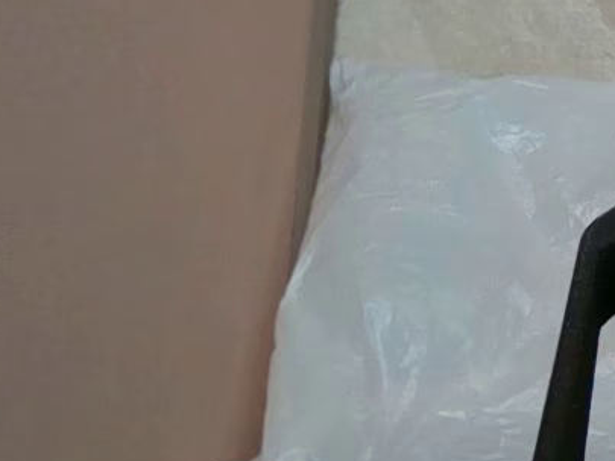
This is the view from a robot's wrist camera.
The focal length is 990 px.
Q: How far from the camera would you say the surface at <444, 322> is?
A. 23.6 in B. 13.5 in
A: A. 23.6 in
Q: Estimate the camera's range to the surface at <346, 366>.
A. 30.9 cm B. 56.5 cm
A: B. 56.5 cm
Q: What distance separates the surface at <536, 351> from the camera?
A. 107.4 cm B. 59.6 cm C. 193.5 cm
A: B. 59.6 cm
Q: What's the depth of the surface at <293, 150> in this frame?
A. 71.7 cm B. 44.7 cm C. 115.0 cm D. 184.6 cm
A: A. 71.7 cm
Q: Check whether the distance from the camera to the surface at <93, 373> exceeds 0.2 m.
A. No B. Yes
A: B. Yes
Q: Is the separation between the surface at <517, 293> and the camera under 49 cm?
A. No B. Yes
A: A. No
